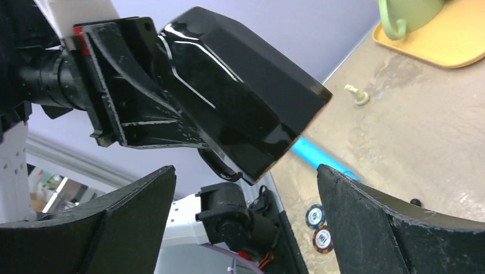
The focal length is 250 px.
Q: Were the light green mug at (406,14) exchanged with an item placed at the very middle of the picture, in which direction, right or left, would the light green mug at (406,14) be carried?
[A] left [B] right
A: [A] left
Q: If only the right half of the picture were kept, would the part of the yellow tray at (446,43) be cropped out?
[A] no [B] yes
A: [A] no
